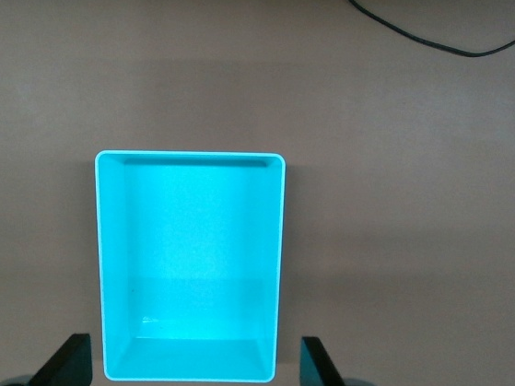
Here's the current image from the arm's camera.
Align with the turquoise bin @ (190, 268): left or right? left
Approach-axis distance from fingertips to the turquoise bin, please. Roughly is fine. 40 cm
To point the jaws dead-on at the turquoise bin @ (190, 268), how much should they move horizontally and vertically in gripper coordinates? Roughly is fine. left 4 cm, then down 7 cm
